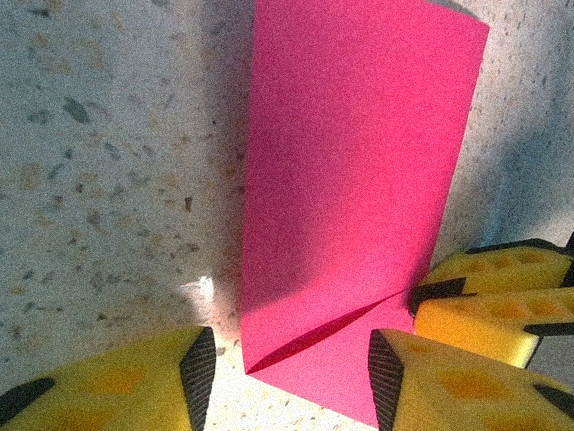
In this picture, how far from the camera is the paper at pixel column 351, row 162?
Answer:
10.6 centimetres.
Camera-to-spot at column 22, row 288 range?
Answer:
6.9 centimetres.
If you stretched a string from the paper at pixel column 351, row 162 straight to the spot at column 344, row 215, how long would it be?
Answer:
1.7 centimetres.
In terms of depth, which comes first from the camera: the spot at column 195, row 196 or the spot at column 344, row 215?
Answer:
The spot at column 195, row 196.
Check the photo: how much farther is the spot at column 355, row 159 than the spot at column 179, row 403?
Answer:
3.8 centimetres.
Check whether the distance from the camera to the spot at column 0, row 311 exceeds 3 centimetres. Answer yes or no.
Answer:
Yes.
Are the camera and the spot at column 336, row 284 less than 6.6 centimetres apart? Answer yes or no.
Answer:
No.
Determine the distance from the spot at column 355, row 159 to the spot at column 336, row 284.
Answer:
4.3 centimetres.
